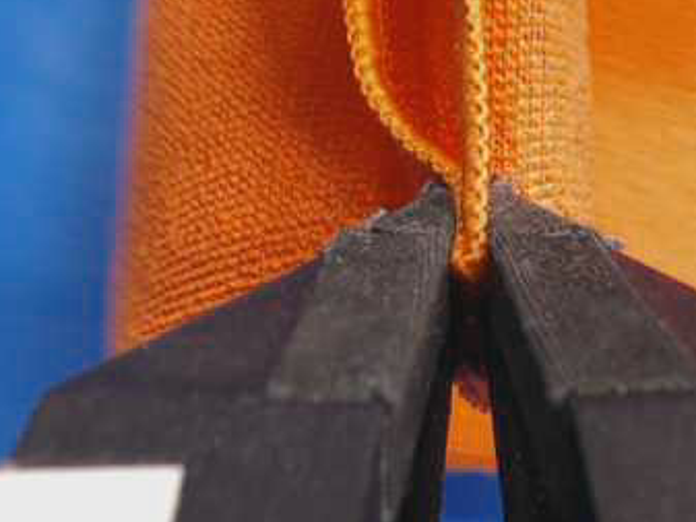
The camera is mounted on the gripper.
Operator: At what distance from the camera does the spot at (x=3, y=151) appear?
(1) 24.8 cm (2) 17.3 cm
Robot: 1
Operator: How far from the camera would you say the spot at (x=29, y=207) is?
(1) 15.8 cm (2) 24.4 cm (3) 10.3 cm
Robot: 2
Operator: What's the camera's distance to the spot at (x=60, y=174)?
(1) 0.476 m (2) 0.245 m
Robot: 2
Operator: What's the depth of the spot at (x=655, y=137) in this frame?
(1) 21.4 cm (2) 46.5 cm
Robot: 1
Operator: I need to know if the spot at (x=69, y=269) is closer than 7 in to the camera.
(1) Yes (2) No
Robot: 2
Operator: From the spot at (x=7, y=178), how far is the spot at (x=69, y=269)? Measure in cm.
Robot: 2.3 cm
